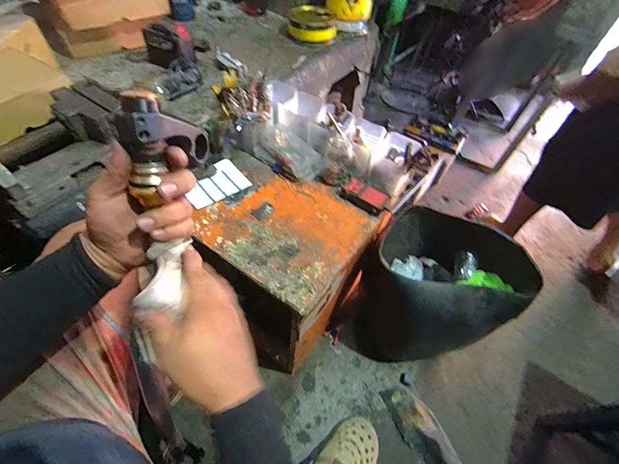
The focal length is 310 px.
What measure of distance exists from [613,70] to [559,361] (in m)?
0.904

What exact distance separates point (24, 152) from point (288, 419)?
0.866 m

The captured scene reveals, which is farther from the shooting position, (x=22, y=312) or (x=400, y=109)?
(x=400, y=109)

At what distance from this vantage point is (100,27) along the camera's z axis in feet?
2.802

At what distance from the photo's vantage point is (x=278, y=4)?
1.111 meters

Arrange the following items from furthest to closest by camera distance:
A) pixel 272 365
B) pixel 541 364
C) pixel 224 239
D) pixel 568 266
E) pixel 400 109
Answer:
pixel 400 109
pixel 568 266
pixel 541 364
pixel 272 365
pixel 224 239

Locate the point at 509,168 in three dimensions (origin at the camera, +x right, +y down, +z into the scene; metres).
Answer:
(1.023, -0.324, 1.576)

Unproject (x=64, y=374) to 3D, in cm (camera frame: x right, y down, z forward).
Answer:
(-34.6, 20.2, 43.5)

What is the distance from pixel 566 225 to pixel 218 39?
5.292 ft

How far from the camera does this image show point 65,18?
788mm

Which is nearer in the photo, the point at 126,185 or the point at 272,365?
the point at 126,185

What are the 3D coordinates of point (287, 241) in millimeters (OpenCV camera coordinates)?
(-46, 19, 637)

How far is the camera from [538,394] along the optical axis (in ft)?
3.026

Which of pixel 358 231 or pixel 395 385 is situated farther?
pixel 395 385

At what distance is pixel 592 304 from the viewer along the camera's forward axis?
1112 mm

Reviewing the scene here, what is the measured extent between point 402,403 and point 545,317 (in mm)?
665

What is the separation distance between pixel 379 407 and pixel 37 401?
781 mm

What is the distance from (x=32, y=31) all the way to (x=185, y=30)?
13.77 inches

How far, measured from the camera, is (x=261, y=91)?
0.758 metres

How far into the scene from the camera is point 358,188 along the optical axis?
28.29 inches

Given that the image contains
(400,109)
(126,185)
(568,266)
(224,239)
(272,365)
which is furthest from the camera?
(400,109)

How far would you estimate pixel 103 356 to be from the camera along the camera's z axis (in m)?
0.473

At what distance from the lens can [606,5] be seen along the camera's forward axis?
3.331 ft
